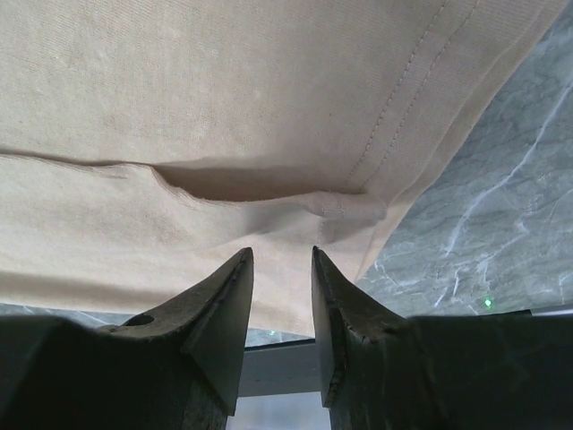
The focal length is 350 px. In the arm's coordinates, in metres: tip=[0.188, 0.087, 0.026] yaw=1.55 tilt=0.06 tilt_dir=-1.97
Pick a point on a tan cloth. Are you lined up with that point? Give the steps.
Tan cloth: pixel (177, 133)
Where the gripper would land: (283, 231)
Offset right in the picture ≈ -0.036 m
Offset up in the picture ≈ 0.050 m
Picture right, in the arm's axes = (cos(yaw), sin(yaw)) = (cos(1.55), sin(1.55)) = (0.021, 1.000)
Picture up, in the arm's axes = (-sin(yaw), cos(yaw)) = (-1.000, 0.021)
Move = offset right × picture right + offset up × picture up = -0.036 × (0.021, 1.000) + 0.050 × (-1.000, 0.021) = (-0.051, -0.035) m
Goal = tip + move = (0.188, 0.087) + (-0.051, -0.035) = (0.137, 0.052) m
Distance to move = √((-0.051)² + (-0.035)²) = 0.062 m
Lined up (within 0.02 m)? 0.062 ≥ 0.02, so no
